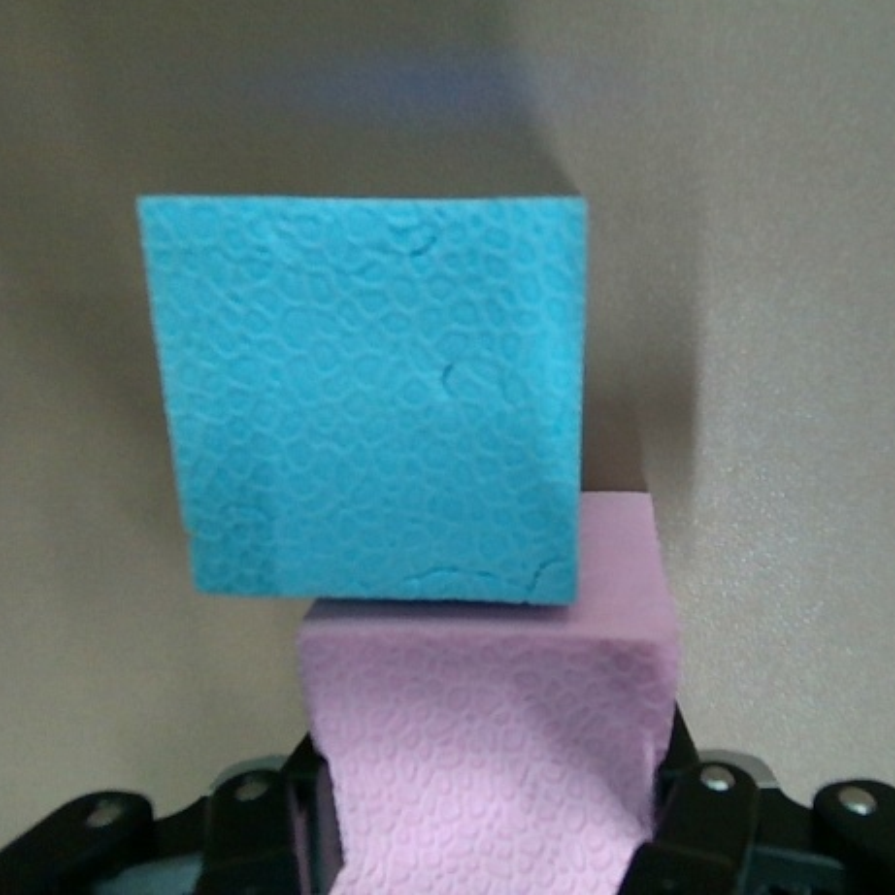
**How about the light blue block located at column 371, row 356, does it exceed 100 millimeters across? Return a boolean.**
False

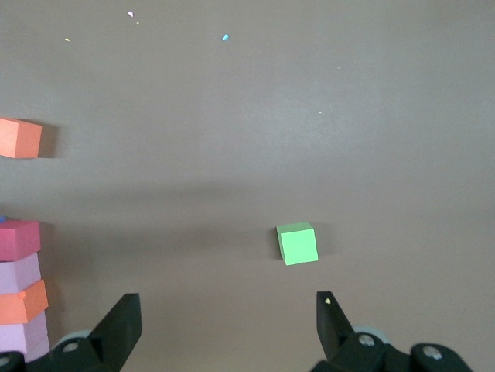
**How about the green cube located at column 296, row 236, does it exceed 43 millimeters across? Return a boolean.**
True

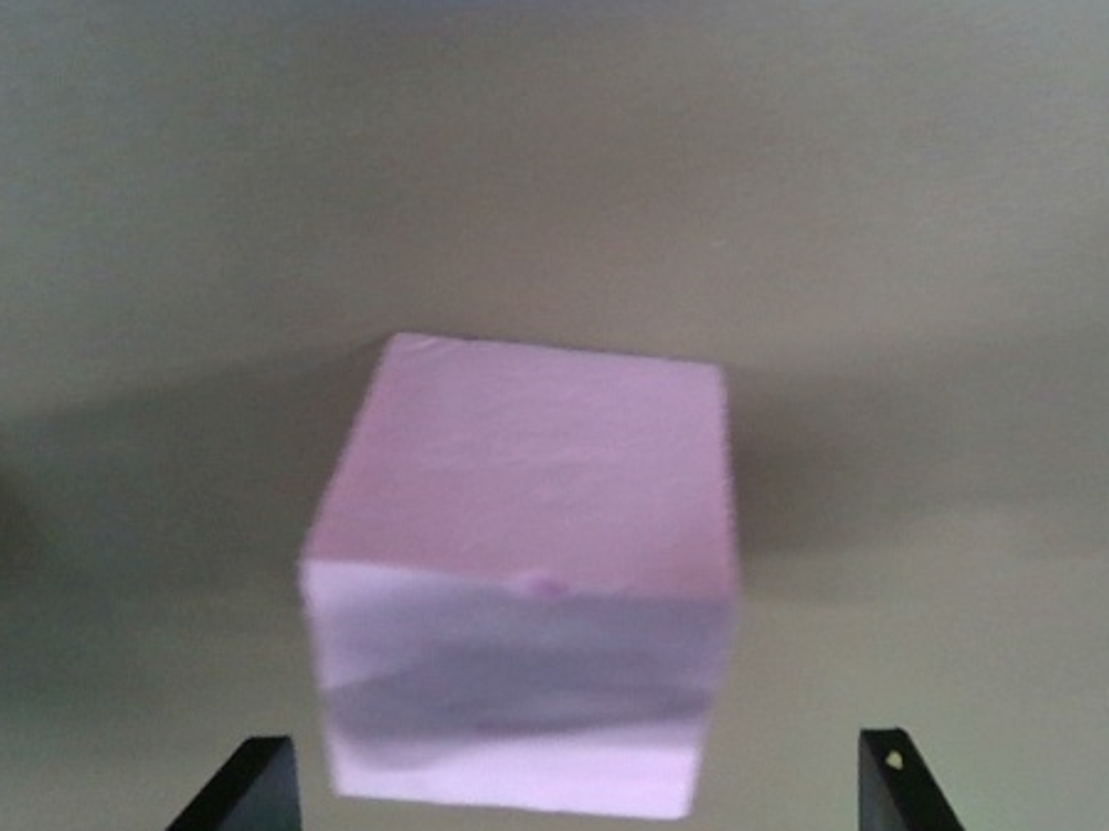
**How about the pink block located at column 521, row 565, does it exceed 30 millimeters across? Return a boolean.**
True

